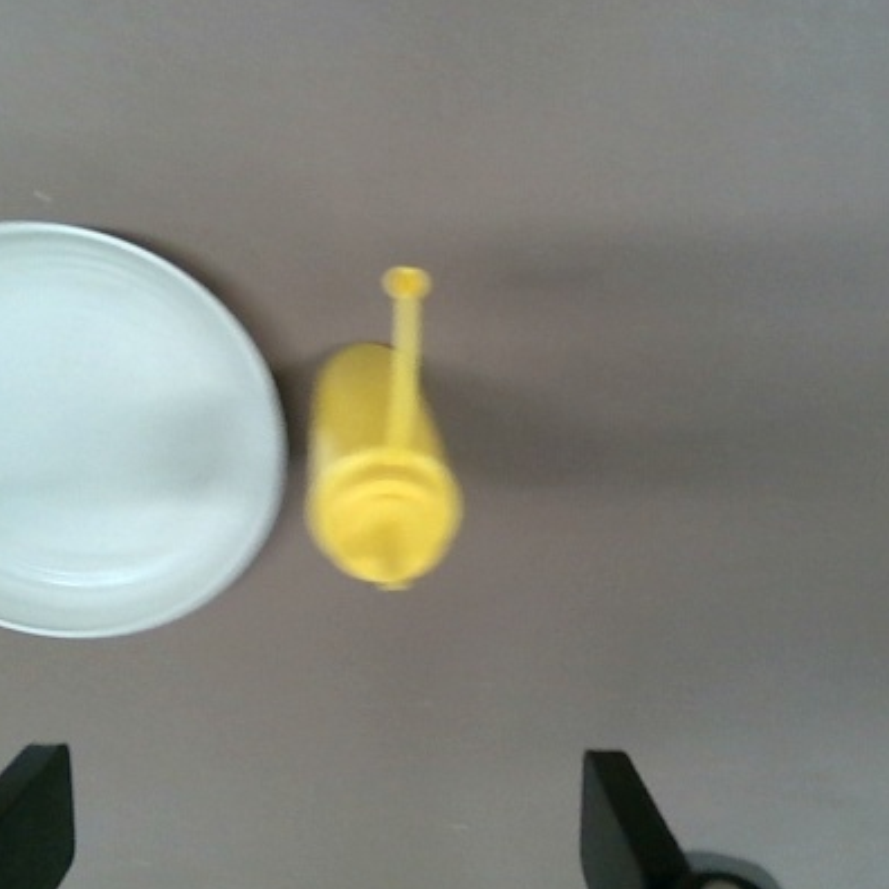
Q1. Given the gripper's current pointing direction, how far ahead of the fingertips is the yellow bottle (inches)?
A1. 4.5

Q2. For this frame, decide whether the end effector is aligned with the yellow bottle to within 2 inches.
A2. yes

